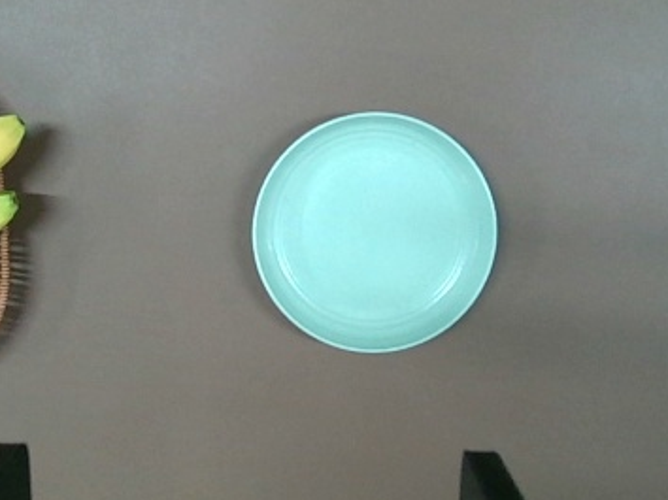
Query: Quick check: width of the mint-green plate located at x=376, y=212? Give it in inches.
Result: About 7.8 inches.
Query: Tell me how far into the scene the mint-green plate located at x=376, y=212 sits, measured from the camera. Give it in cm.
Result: About 61.4 centimeters.
